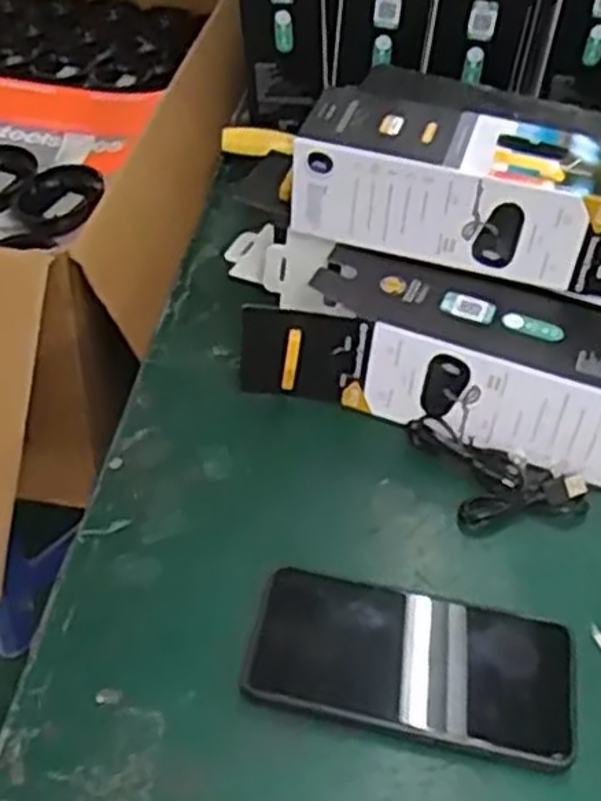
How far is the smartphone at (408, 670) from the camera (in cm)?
47.1
